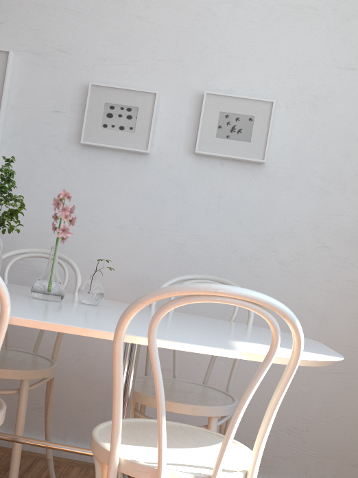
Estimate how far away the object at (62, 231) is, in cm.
189.0
